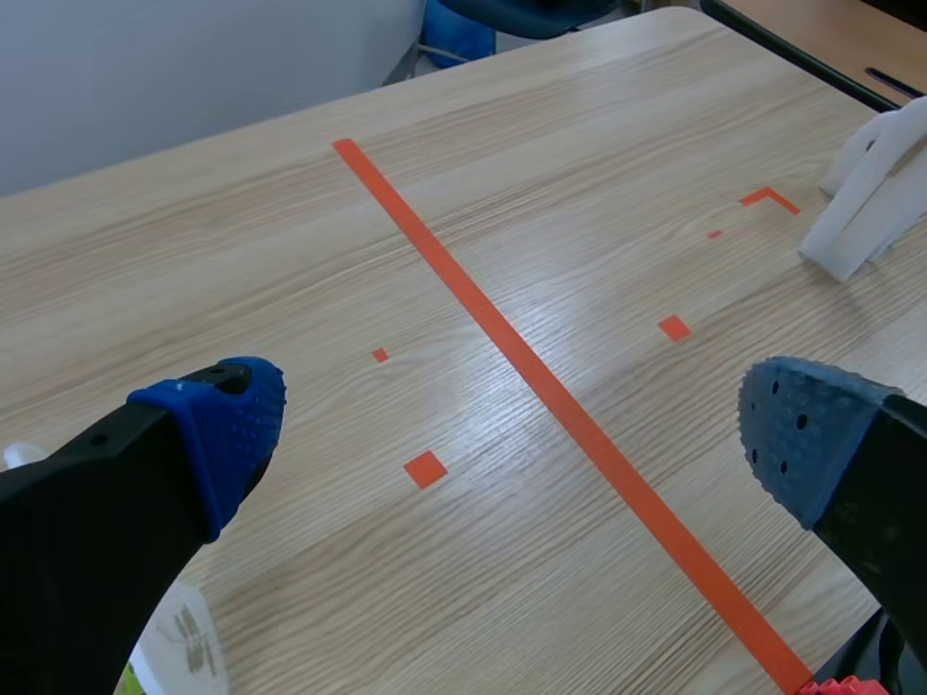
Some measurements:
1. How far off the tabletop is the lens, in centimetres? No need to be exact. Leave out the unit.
32
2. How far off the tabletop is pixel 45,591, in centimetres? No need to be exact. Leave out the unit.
25
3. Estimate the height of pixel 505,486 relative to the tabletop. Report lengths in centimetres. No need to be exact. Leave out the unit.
0
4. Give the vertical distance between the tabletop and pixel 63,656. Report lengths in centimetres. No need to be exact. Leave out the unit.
25
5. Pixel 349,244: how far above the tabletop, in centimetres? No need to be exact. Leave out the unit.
0
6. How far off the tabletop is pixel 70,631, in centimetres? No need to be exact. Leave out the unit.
25
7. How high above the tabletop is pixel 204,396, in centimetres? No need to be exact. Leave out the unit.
25
